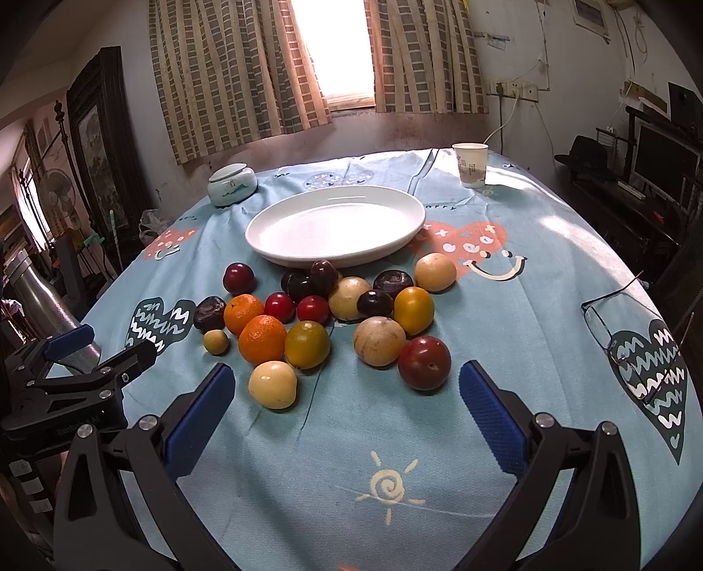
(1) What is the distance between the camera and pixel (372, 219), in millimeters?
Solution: About 408mm
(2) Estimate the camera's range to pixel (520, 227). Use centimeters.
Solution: About 32.5cm
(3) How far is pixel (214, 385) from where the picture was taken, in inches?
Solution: About 3.6in
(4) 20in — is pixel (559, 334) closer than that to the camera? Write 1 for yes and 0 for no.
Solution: 1
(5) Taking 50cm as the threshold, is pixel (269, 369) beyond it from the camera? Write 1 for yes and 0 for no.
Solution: 0
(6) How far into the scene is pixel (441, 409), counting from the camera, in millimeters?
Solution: About 174mm
